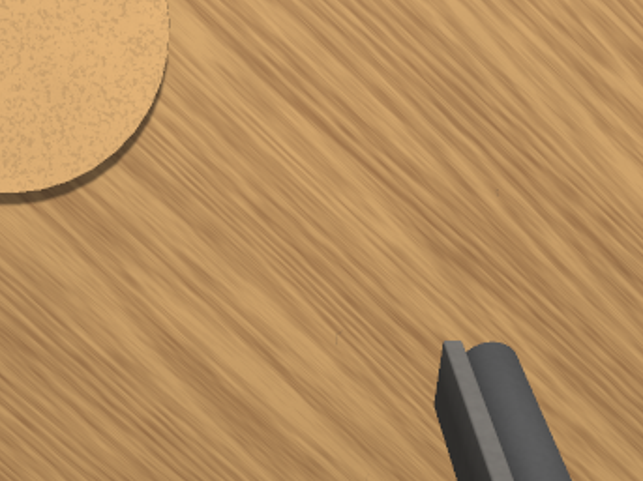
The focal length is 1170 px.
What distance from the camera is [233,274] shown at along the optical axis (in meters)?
0.368

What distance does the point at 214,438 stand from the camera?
383mm

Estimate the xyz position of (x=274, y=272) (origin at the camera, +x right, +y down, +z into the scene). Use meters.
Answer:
(-0.015, 0.010, 0.369)

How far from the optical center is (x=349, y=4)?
0.347 m

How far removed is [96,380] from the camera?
0.374 meters

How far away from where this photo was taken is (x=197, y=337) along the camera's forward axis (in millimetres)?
373

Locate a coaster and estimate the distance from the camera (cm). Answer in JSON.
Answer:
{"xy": [0, 23], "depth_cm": 33.5}

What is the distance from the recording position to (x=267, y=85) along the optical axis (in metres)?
0.352

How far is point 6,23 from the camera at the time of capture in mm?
335

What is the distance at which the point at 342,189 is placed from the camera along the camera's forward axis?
36.3 centimetres
